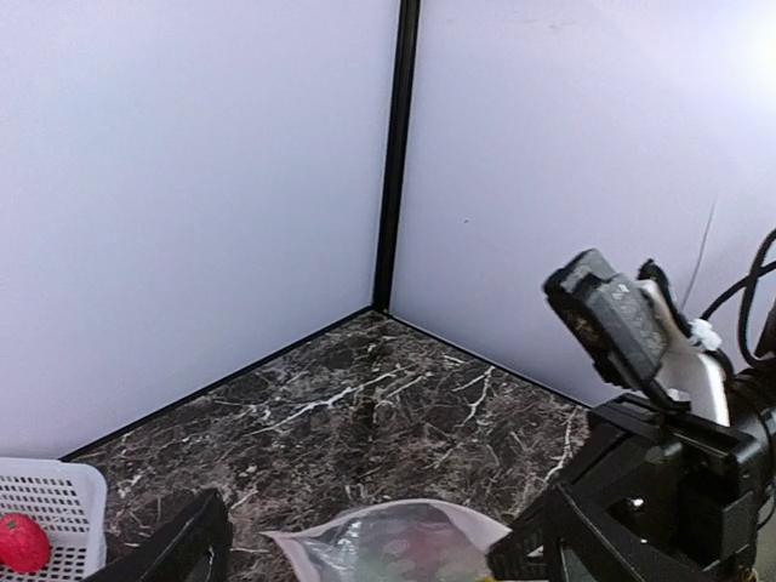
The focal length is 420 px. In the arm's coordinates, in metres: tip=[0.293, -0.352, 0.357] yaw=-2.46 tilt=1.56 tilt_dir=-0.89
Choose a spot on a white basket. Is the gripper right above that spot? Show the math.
White basket: at (57, 494)
Going straight down, the gripper lands: below the image
Gap right in the image ≈ -0.327 m
Gap up in the image ≈ 0.134 m
Image right, in the arm's axes = (cos(yaw), sin(yaw)) = (cos(-2.46), sin(-2.46)) = (-0.777, -0.630)
Image up, in the arm's axes = (-sin(yaw), cos(yaw)) = (0.630, -0.777)
Move = gap right × image right + gap up × image up = -0.327 × (-0.777, -0.630) + 0.134 × (0.630, -0.777) = (0.338, 0.102) m
Target = tip + move = (0.293, -0.352) + (0.338, 0.102) = (0.631, -0.250) m
Distance to move = √(0.338² + 0.102²) = 0.353 m
Lined up (within 0.02 m)? 0.353 ≥ 0.02, so no
